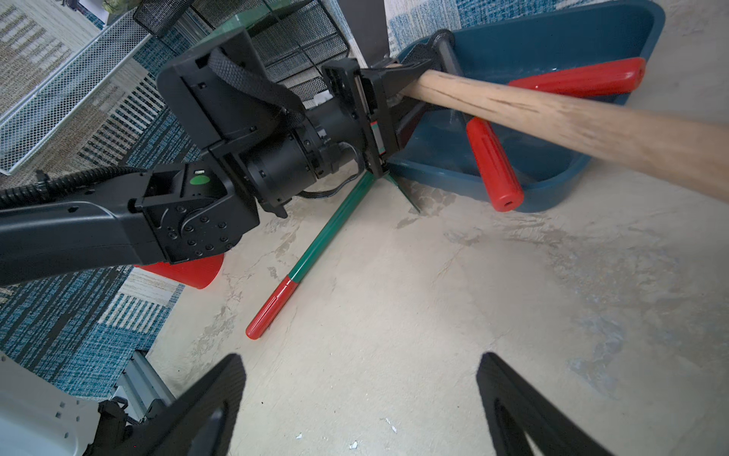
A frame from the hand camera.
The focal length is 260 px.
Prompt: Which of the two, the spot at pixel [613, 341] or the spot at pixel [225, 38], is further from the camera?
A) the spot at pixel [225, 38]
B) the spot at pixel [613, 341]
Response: B) the spot at pixel [613, 341]

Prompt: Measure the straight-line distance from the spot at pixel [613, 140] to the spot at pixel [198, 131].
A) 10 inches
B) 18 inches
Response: A) 10 inches

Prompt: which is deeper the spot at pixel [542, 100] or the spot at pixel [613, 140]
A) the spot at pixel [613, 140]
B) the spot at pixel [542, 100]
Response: B) the spot at pixel [542, 100]

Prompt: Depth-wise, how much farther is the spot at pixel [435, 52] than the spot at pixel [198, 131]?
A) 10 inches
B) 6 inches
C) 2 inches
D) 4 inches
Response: A) 10 inches

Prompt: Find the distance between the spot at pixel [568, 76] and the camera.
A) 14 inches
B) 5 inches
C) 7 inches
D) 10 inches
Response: D) 10 inches

